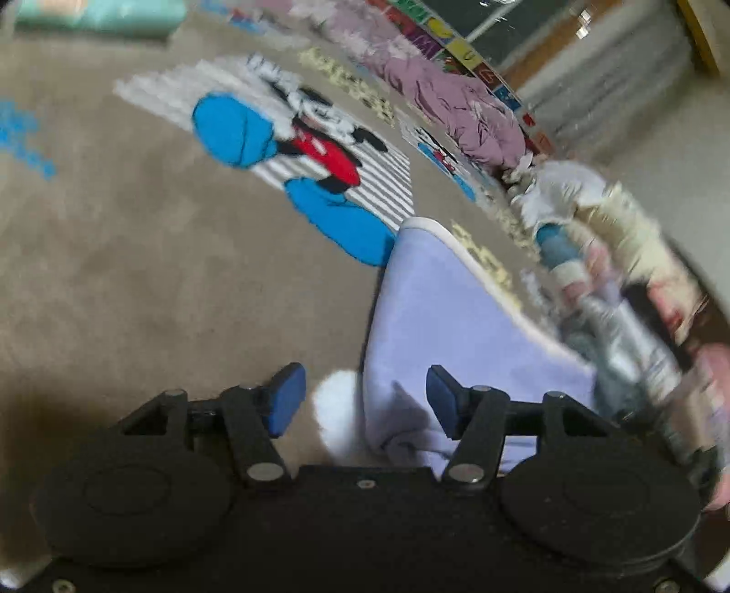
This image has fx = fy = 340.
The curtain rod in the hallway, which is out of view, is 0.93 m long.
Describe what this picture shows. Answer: A black gripper is positioned over a brownish blanket printed with Mickey Mouse, with a folded lavender cloth with a pale edge in front of it and a blurry pile of fabrics and other items to the right.
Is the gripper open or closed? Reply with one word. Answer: Open
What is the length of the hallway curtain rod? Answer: 0.93 m
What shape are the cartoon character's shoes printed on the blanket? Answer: They are rounded and bulbous.
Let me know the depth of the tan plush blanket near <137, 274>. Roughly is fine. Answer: ~120 mm
